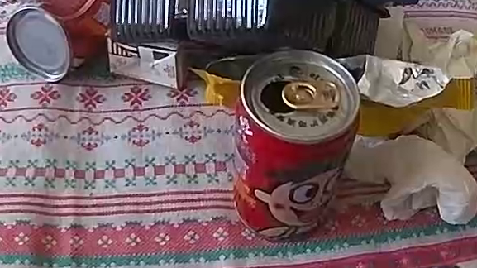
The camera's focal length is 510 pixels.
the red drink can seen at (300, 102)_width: 0.046 m.
